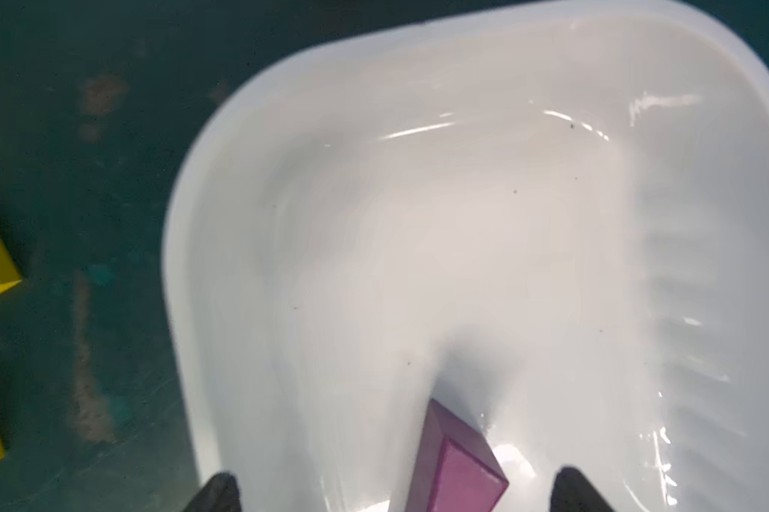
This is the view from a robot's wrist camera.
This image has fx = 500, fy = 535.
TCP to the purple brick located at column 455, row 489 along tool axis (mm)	40
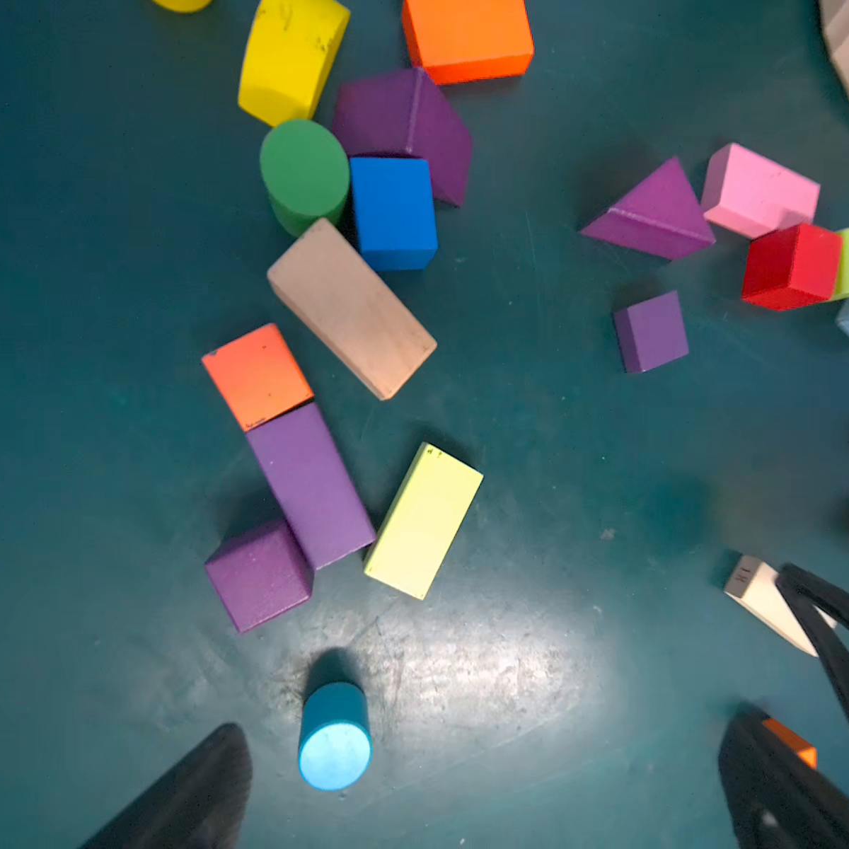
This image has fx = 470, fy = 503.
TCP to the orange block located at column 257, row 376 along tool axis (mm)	117
